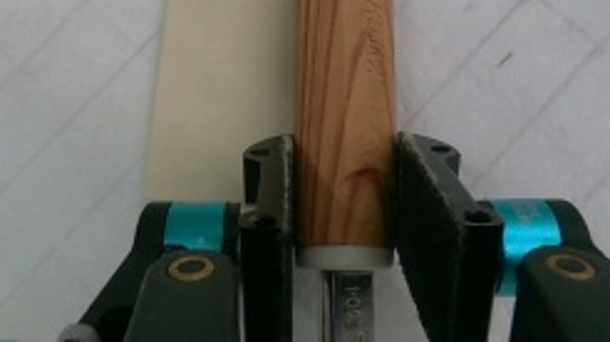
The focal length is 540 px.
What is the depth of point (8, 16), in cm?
13.4
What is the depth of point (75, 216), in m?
0.124
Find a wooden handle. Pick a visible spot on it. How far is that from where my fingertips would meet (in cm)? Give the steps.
Where the fingertips would meet: at (334, 191), depth ≈ 11.2 cm
Wooden handle: at (345, 80), depth ≈ 8.9 cm
Ahead = object depth − fingertip depth = 8.9 − 11.2 = -2.3 cm
Right of the fingertips ≈ 0.0 cm
Down from the fingertips ≈ -2.0 cm
Distance = √(ahead² + right² + down²) = √((-2.3)² + 0.0² + (-2.0)²) = 3.0 cm
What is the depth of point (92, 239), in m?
0.122
